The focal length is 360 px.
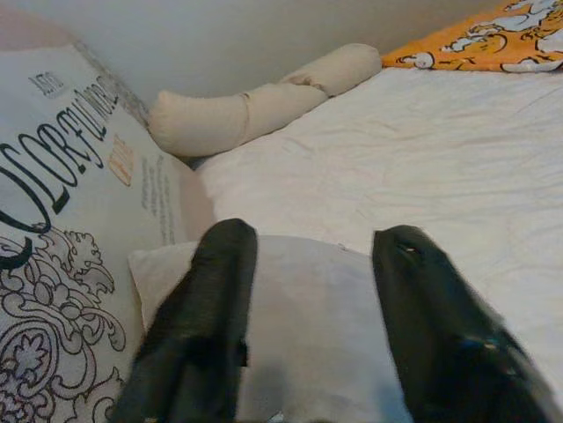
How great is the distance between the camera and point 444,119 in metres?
0.729

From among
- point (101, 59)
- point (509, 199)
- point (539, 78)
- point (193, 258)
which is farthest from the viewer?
point (101, 59)

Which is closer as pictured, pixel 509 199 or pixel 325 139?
pixel 509 199

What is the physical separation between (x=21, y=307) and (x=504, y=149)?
0.646 m

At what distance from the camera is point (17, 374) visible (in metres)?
0.152

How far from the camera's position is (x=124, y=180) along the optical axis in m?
0.442

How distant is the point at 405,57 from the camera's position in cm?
108.7

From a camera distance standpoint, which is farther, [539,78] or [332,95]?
[332,95]

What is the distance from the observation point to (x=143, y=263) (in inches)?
12.44

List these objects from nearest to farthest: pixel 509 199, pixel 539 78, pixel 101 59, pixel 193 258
pixel 193 258
pixel 509 199
pixel 539 78
pixel 101 59

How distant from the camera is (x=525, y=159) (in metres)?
0.535

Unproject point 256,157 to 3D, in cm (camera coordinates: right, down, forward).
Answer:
(-6.7, -13.9, 89.0)

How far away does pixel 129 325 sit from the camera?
0.821ft

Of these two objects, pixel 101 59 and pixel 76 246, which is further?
pixel 101 59

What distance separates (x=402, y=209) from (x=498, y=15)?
985 mm

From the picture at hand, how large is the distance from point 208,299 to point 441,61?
1089mm

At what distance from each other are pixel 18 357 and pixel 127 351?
0.253ft

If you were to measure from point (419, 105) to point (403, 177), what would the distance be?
308 mm

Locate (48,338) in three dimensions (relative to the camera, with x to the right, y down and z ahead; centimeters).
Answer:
(-11.7, 6.2, 17.8)

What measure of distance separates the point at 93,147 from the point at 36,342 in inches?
12.08

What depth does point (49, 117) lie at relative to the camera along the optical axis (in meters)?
0.367

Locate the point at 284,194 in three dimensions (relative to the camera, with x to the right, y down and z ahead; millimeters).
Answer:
(2, -37, 700)

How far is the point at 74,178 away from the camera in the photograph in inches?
12.69
